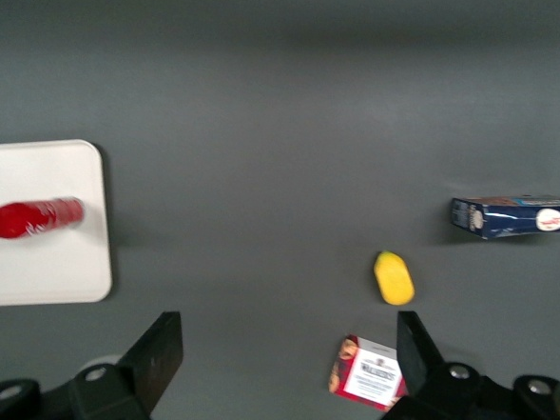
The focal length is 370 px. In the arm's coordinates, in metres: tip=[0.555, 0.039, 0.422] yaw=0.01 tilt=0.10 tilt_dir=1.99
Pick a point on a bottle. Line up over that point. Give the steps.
Bottle: at (24, 219)
Where the gripper would land: (315, 217)
Error right in the picture ~ -0.355 m
Error up in the picture ~ 0.016 m
Picture right, in the arm's axes = (cos(yaw), sin(yaw)) = (cos(0.01), sin(0.01)) = (1.000, 0.010)
Picture up, in the arm's axes = (-sin(yaw), cos(yaw)) = (-0.010, 1.000)
Move = error right * picture right + error up * picture up = -0.355 * (1.000, 0.010) + 0.016 * (-0.010, 1.000) = (-0.355, 0.012) m
Target = tip + move = (0.555, 0.039) + (-0.355, 0.012) = (0.200, 0.051) m
Distance to move = sqrt((-0.355)**2 + 0.012**2) = 0.355 m
Lined up already (within 0.02 m)? 0.355 >= 0.02, so no
